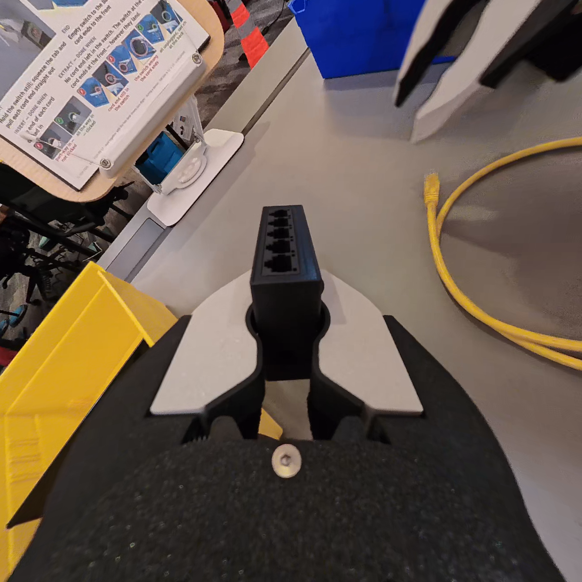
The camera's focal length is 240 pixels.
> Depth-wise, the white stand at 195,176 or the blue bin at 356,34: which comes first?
the blue bin
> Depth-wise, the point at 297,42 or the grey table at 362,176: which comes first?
the grey table at 362,176
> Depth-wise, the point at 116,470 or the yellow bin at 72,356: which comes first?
the point at 116,470
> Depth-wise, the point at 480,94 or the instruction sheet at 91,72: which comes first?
the point at 480,94
